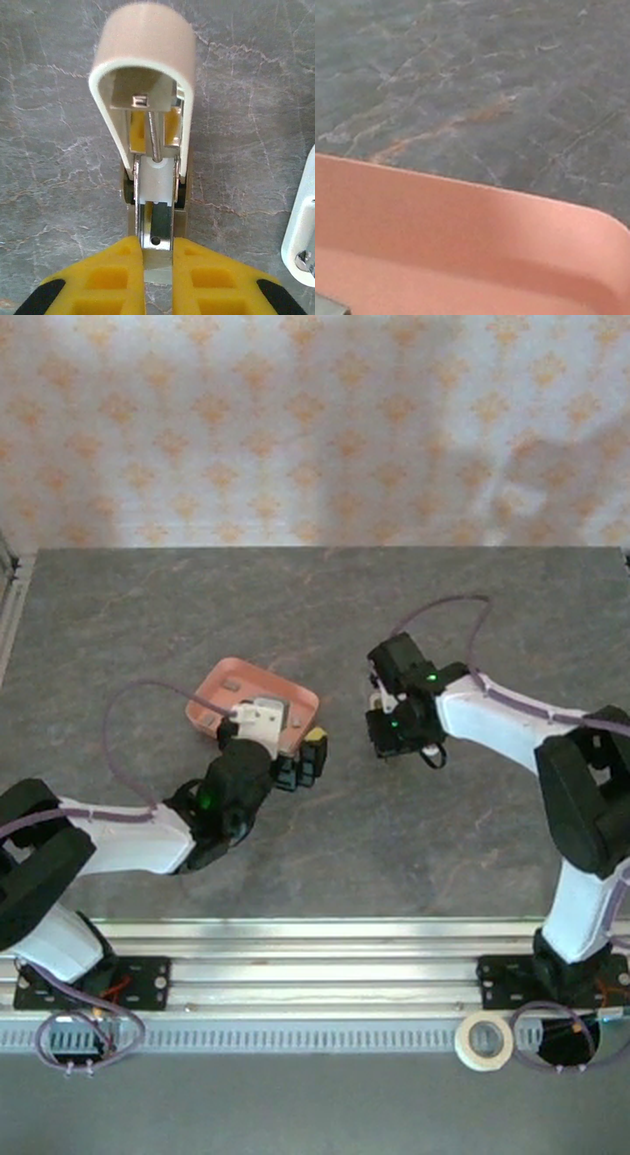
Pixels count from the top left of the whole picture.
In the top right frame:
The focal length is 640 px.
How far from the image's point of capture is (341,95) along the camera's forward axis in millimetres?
327

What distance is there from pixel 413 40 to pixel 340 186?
14.9cm

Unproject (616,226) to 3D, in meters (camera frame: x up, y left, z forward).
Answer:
(-0.022, -0.046, 0.200)

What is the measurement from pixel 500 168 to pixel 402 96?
0.069 meters

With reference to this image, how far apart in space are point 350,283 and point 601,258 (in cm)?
9.2

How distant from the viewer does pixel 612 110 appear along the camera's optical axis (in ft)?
1.024

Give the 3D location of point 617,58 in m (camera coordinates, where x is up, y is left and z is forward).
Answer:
(0.054, -0.079, 0.344)

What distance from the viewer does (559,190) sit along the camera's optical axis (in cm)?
27.4

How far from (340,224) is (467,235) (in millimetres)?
48

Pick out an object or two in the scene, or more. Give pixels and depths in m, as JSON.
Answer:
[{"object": "salmon-pink tray", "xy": [598, 276], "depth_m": 0.216}]

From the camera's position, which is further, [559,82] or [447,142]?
[559,82]

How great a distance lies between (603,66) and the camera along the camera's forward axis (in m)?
0.339

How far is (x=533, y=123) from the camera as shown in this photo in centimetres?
30.7

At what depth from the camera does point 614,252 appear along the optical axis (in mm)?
204

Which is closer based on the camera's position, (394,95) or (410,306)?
(410,306)

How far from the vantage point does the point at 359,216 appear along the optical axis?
238 millimetres

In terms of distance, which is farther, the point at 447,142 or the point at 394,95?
the point at 394,95

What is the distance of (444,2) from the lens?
388 millimetres
